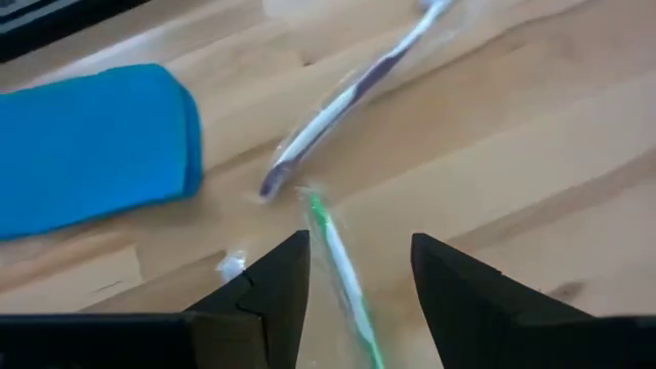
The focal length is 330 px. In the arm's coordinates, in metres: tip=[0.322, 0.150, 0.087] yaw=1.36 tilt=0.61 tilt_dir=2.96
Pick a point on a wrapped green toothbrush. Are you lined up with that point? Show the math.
Wrapped green toothbrush: pixel (338, 260)
Where the gripper would land, going straight down: (352, 257)
Gap right in the picture: about -0.008 m
Gap up in the picture: about -0.002 m
Picture right, in the arm's axes = (cos(yaw), sin(yaw)) = (cos(1.36), sin(1.36)) = (0.209, 0.978)
Picture up, in the arm's axes = (-sin(yaw), cos(yaw)) = (-0.978, 0.209)
Move = gap right * picture right + gap up * picture up = -0.008 * (0.209, 0.978) + (-0.002) * (-0.978, 0.209) = (0.000, -0.008) m
Target = tip + move = (0.322, 0.150) + (0.000, -0.008) = (0.322, 0.142) m
Length of the move = sqrt(0.000^2 + (-0.008)^2) = 0.008 m
Lined up (within 0.02 m)? 0.008 < 0.02, so yes
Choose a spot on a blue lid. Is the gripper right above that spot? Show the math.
Blue lid: pixel (92, 144)
Where the gripper would land, going straight down: (352, 257)
Gap right in the picture: about -0.161 m
Gap up in the picture: about 0.071 m
Picture right, in the arm's axes = (cos(yaw), sin(yaw)) = (cos(1.36), sin(1.36)) = (0.209, 0.978)
Picture up, in the arm's axes = (-sin(yaw), cos(yaw)) = (-0.978, 0.209)
Move = gap right * picture right + gap up * picture up = -0.161 * (0.209, 0.978) + 0.071 * (-0.978, 0.209) = (-0.103, -0.143) m
Target = tip + move = (0.322, 0.150) + (-0.103, -0.143) = (0.219, 0.007) m
Length of the move = sqrt((-0.103)^2 + (-0.143)^2) = 0.176 m
Lined up (within 0.02 m)? 0.176 >= 0.02, so no
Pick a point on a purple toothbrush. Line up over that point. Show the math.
Purple toothbrush: pixel (343, 103)
Where the gripper would land, going straight down: (352, 257)
Gap right in the picture: about -0.004 m
Gap up in the picture: about 0.088 m
Picture right, in the arm's axes = (cos(yaw), sin(yaw)) = (cos(1.36), sin(1.36)) = (0.209, 0.978)
Picture up, in the arm's axes = (-sin(yaw), cos(yaw)) = (-0.978, 0.209)
Move = gap right * picture right + gap up * picture up = -0.004 * (0.209, 0.978) + 0.088 * (-0.978, 0.209) = (-0.087, 0.014) m
Target = tip + move = (0.322, 0.150) + (-0.087, 0.014) = (0.235, 0.164) m
Length of the move = sqrt((-0.087)^2 + 0.014^2) = 0.088 m
Lined up to begin with (within 0.02 m)? 0.088 >= 0.02, so no
